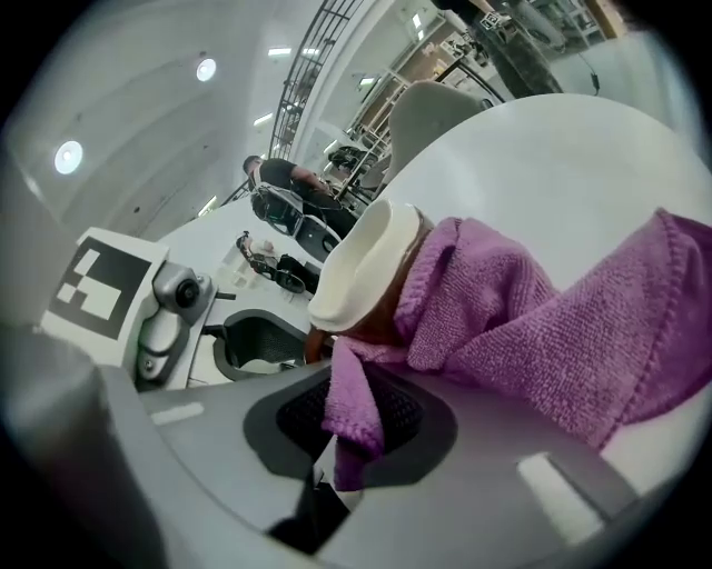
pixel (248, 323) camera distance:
5 inches
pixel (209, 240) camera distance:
106 inches
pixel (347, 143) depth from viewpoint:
153 inches
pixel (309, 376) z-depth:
3 inches
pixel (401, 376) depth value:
3 inches
